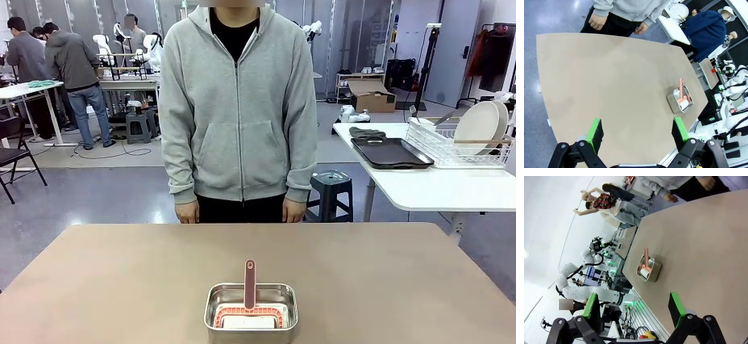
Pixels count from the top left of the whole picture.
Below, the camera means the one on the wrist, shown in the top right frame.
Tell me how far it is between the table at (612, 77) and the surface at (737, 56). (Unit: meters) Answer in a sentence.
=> Going straight from the table at (612, 77) to the surface at (737, 56) covers 4.823 meters.
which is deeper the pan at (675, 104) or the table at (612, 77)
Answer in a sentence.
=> From the camera's viewpoint, the farther of the pan at (675, 104) and the table at (612, 77) is the pan.
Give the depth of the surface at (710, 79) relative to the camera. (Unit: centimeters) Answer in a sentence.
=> The surface at (710, 79) is at a depth of 200.1 centimeters.
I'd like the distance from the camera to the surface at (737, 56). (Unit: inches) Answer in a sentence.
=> In camera coordinates, the surface at (737, 56) has a depth of 133.1 inches.
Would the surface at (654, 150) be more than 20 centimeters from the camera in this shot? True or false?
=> true
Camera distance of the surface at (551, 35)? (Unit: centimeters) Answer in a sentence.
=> Seen from the camera, the surface at (551, 35) lies at a depth of 36.0 centimeters.
